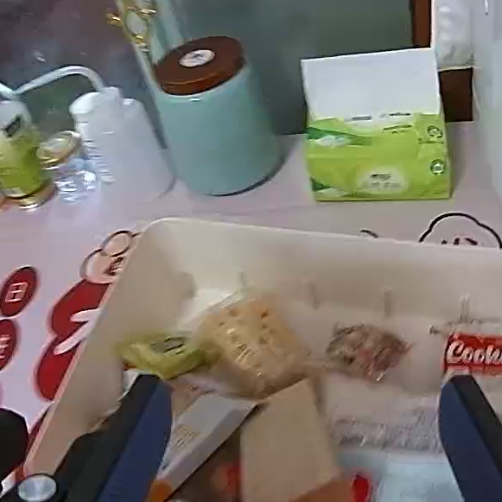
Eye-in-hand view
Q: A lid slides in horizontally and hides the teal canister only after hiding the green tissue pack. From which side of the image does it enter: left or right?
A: Right.
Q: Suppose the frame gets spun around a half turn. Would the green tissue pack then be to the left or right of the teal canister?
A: Left.
